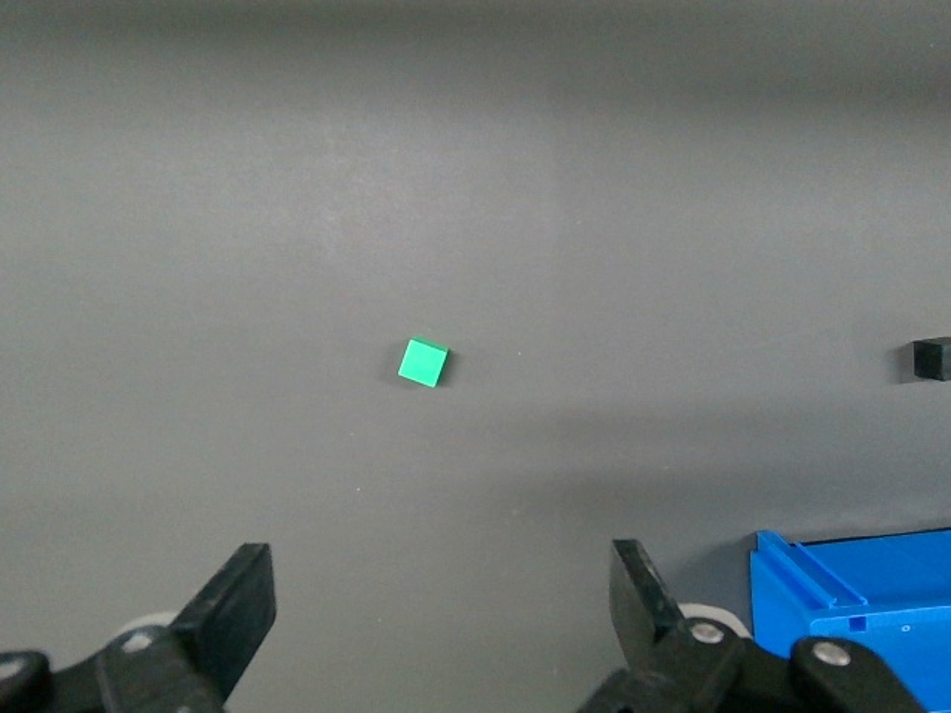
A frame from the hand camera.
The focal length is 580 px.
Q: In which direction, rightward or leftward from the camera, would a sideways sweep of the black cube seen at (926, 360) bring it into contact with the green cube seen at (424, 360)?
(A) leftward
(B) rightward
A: A
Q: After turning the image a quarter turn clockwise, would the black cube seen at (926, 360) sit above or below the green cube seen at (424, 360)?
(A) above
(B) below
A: B
